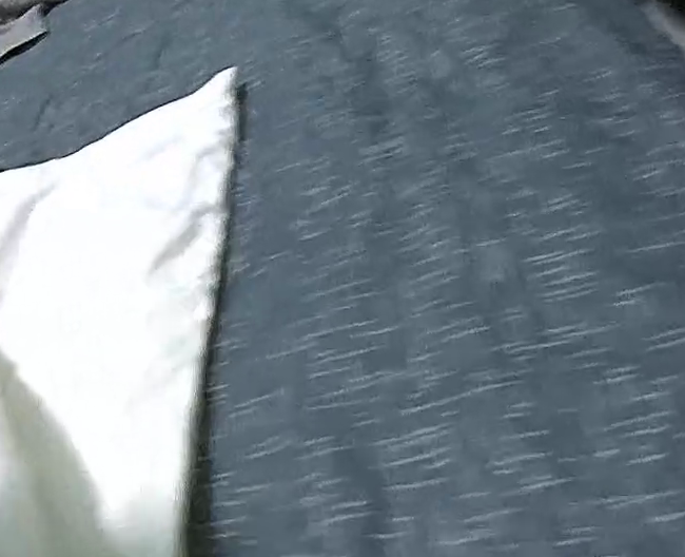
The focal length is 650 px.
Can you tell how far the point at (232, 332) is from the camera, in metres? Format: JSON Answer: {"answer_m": 0.255}
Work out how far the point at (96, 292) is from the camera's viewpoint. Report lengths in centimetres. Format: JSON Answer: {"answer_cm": 28.9}
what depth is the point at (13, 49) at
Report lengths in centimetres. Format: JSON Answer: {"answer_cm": 61.8}
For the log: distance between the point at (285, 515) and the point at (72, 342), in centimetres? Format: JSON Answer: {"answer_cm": 14.0}
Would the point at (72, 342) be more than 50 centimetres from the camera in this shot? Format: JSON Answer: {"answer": false}
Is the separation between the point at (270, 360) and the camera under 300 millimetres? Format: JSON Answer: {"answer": true}
